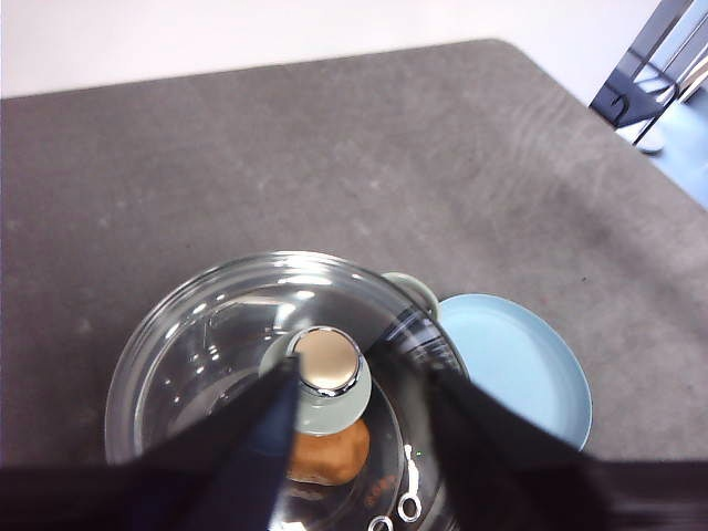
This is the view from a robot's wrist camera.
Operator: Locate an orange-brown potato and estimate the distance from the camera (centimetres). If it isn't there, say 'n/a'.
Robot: (x=328, y=457), 33.5 centimetres
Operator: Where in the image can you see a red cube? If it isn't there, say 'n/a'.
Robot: n/a
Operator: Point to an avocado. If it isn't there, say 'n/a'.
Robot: n/a
